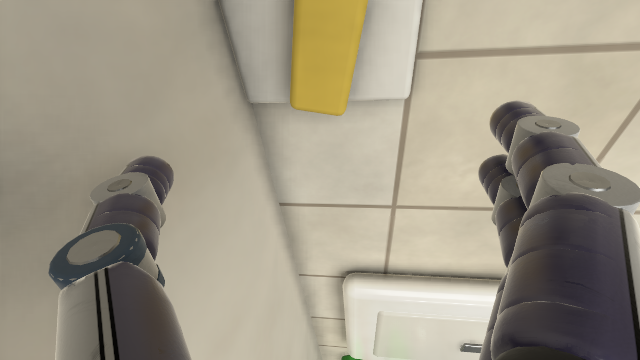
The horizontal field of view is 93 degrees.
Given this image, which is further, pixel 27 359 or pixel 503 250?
pixel 27 359

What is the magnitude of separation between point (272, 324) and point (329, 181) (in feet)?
0.720

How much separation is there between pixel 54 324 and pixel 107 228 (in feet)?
0.255

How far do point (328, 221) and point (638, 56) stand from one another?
38.2 cm

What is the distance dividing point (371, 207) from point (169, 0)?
0.341 m

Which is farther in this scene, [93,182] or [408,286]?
[408,286]

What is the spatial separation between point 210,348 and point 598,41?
0.419m

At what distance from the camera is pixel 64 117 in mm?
127

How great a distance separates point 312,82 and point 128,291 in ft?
0.764

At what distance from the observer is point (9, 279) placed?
0.107 metres

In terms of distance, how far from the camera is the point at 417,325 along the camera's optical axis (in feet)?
1.969

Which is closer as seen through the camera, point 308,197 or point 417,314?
point 308,197

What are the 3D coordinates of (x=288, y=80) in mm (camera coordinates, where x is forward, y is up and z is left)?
(299, 98, 31)

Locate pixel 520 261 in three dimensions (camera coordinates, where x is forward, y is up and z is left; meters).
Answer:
(0.056, -0.015, -0.037)

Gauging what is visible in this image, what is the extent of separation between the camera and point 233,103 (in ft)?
0.962

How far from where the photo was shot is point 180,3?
206 mm

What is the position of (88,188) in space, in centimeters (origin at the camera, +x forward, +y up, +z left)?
(13.8, -0.4, 10.5)

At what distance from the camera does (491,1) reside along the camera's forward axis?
9.76 inches

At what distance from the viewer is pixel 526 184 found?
0.080 m

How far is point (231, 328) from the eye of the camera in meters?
0.295

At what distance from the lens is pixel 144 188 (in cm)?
10.5

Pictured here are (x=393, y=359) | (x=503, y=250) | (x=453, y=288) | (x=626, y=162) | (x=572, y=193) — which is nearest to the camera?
(x=572, y=193)

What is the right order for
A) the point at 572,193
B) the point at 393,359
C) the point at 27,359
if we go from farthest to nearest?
the point at 393,359 → the point at 27,359 → the point at 572,193
